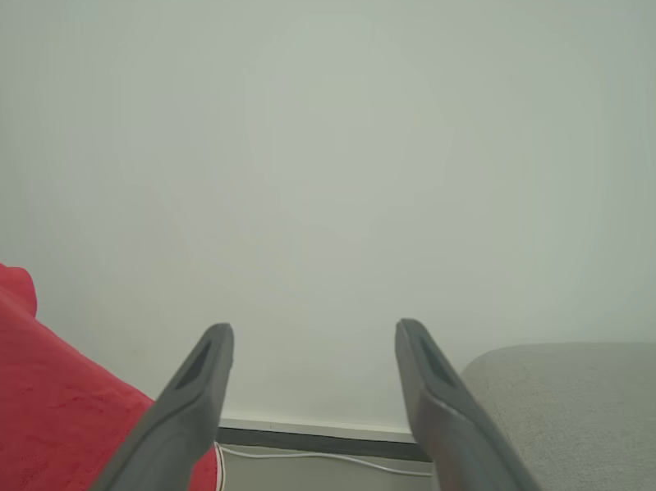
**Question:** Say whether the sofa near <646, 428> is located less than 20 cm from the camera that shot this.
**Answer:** No

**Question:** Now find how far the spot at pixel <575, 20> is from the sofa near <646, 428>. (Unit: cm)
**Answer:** 45.0 cm

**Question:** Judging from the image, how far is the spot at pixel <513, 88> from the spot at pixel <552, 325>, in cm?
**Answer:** 35.5 cm

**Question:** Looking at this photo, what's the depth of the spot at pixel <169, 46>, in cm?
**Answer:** 55.8 cm

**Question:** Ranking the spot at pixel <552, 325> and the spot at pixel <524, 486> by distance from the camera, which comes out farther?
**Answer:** The spot at pixel <552, 325>

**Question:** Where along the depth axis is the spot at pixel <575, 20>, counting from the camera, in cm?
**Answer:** 49.5 cm

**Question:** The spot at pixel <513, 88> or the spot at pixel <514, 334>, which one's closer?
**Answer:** The spot at pixel <513, 88>

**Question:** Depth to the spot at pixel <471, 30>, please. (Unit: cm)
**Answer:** 51.3 cm

